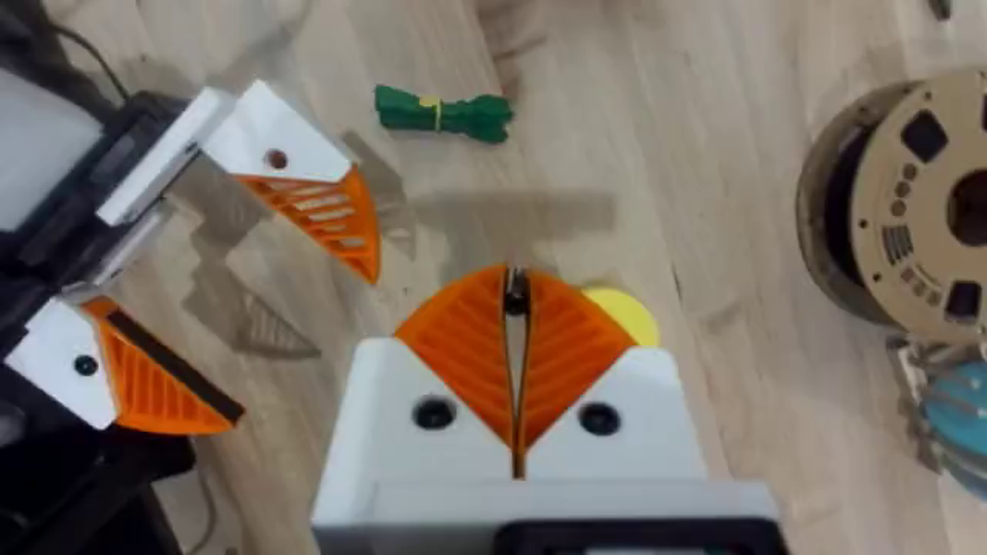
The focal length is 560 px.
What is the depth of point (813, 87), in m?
0.455
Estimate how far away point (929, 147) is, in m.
0.401
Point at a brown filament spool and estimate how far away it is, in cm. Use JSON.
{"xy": [910, 184], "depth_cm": 40.2}
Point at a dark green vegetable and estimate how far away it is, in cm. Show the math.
Pixel: (443, 113)
Opposite edges: (375, 109), (509, 120)
Apparent size = sqrt((509 - 375)^2 + (120 - 109)^2) = 134 px
Real size ≈ 9.5 cm
Distance from the camera = focal length * real size / apparent size = 560 * 9.5 / 134 = 39.7 cm
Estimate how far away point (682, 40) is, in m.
0.440
